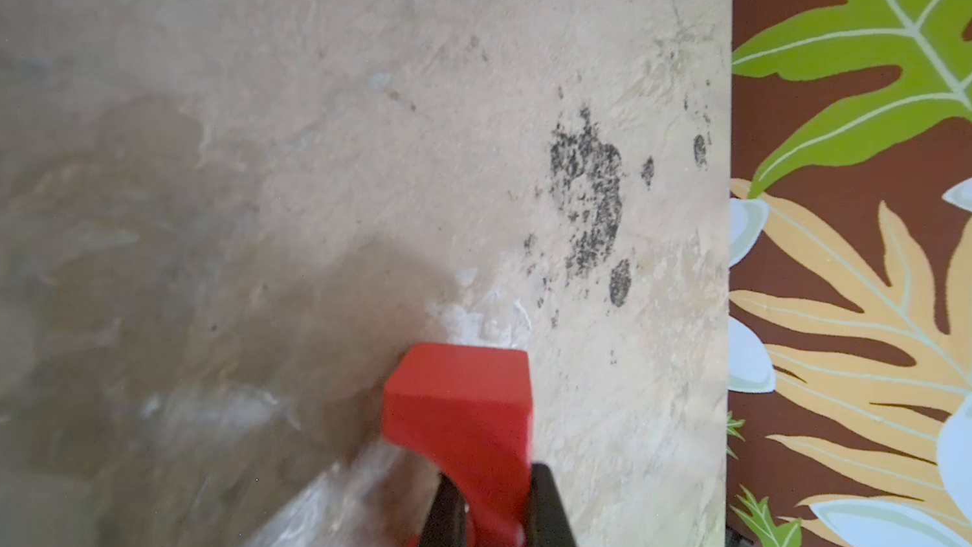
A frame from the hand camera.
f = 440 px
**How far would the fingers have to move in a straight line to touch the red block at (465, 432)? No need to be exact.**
Around 2 centimetres to the red block at (465, 432).

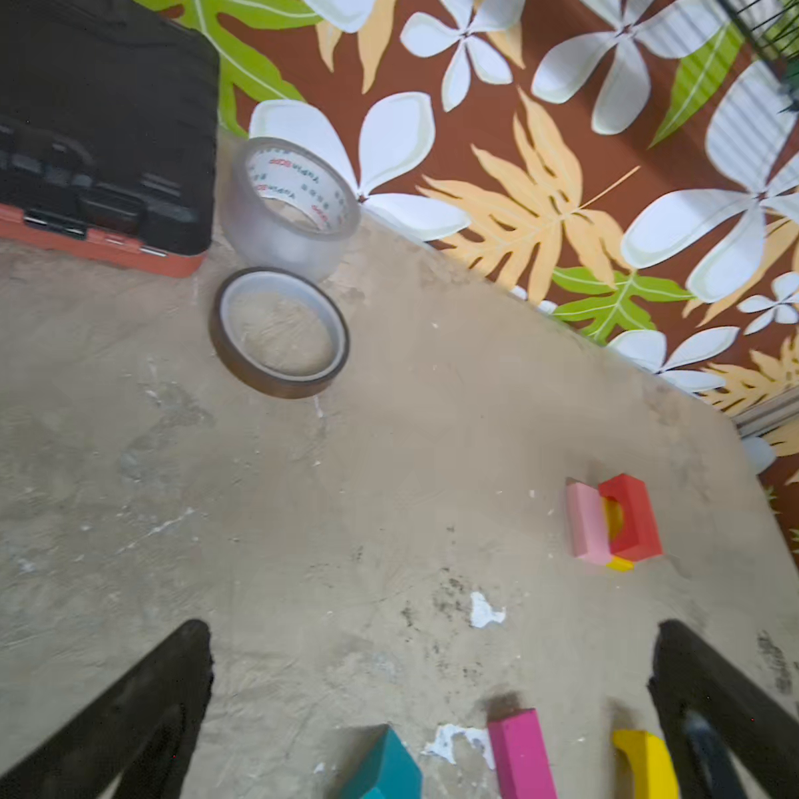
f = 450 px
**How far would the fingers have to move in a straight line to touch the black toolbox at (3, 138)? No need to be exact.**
Around 28 centimetres to the black toolbox at (3, 138).

